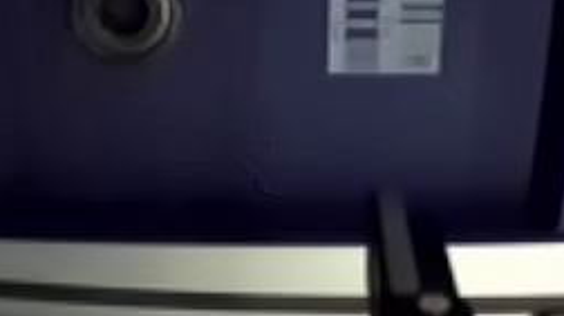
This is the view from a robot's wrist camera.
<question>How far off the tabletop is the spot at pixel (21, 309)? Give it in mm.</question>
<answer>0 mm</answer>
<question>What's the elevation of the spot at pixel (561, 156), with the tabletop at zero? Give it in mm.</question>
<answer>24 mm</answer>
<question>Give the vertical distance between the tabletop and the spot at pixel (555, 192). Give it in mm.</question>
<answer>24 mm</answer>
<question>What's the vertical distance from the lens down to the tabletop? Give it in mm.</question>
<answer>262 mm</answer>
